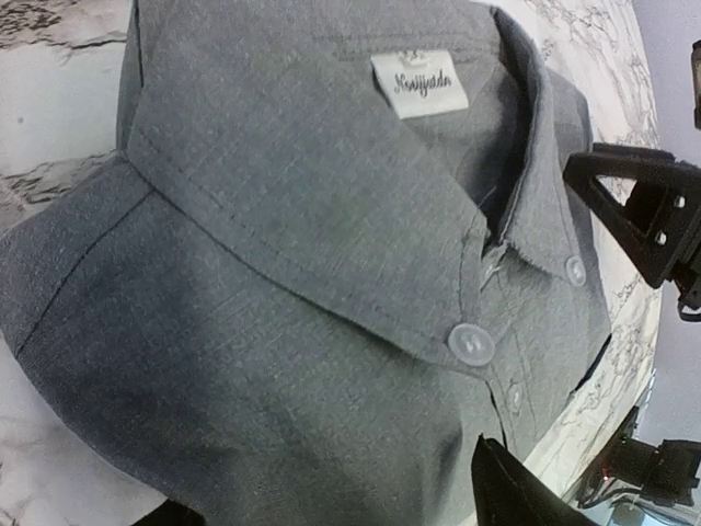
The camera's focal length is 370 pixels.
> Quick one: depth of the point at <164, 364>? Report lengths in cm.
About 8.4 centimetres
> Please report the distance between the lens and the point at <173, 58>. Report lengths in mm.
About 83 millimetres
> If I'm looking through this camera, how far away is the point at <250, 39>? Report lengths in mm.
About 93 millimetres
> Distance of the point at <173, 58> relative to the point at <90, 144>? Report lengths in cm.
About 3.5 centimetres
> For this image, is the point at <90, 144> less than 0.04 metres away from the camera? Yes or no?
No
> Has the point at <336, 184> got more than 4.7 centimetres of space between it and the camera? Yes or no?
Yes
